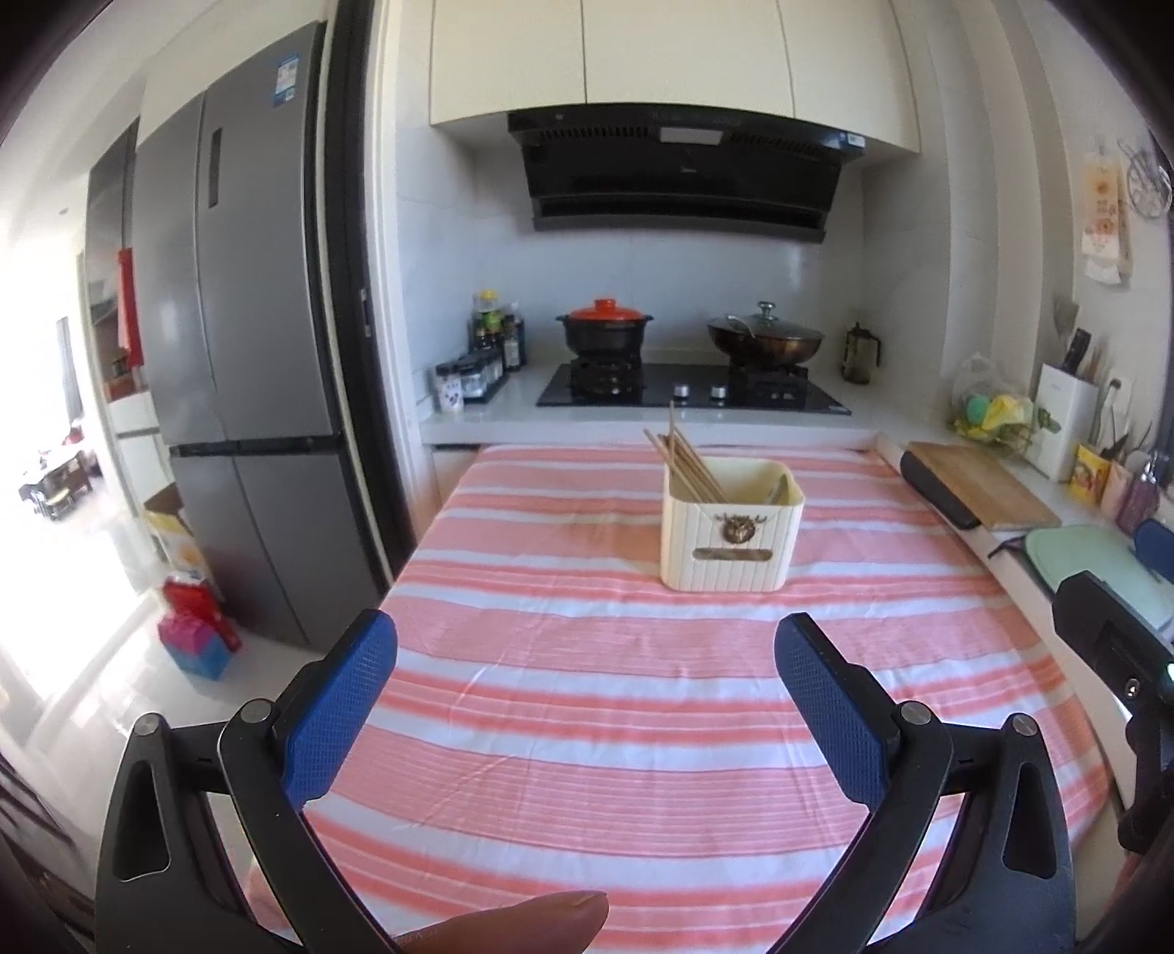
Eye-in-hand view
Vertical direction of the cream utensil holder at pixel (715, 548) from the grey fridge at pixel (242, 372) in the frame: down
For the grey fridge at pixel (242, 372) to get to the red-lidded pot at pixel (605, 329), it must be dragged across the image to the right.
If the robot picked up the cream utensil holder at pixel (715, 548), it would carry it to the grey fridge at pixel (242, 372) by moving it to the left in the frame.
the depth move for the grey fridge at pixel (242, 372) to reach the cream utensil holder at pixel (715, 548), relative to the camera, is closer
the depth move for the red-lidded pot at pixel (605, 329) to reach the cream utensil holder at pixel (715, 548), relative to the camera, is closer
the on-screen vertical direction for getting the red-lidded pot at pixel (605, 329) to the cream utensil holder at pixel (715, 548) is down
